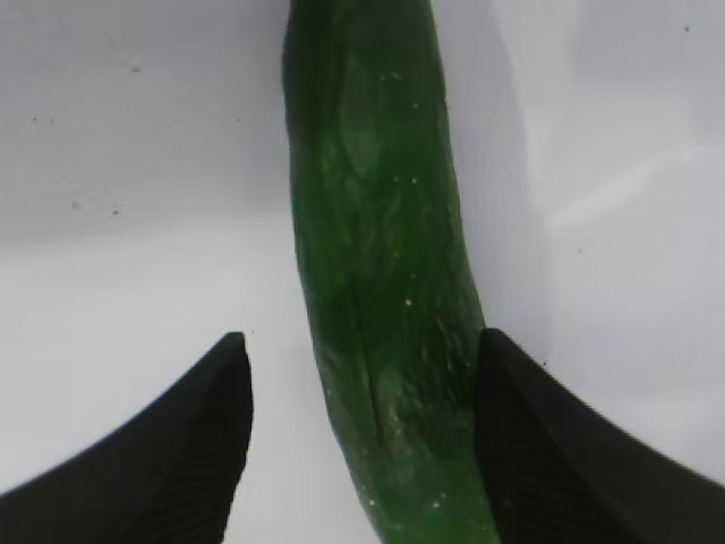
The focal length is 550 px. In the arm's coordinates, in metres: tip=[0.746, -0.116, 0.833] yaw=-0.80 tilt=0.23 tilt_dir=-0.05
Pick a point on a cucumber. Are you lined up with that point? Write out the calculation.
Cucumber: pixel (393, 308)
Going straight down, the gripper lands at: (359, 368)
Offset right in the picture ≈ 0.006 m
Offset up in the picture ≈ 0.014 m
Picture right, in the arm's axes = (cos(yaw), sin(yaw)) = (cos(-0.80), sin(-0.80)) = (0.697, -0.717)
Picture up, in the arm's axes = (-sin(yaw), cos(yaw)) = (0.717, 0.697)
Move = offset right × picture right + offset up × picture up = 0.006 × (0.697, -0.717) + 0.014 × (0.717, 0.697) = (0.014, 0.005) m
Target = tip + move = (0.746, -0.116) + (0.014, 0.005) = (0.760, -0.111) m
Distance to move = √(0.014² + 0.005²) = 0.015 m
Lined up (within 0.02 m)? 0.015 < 0.02, so yes
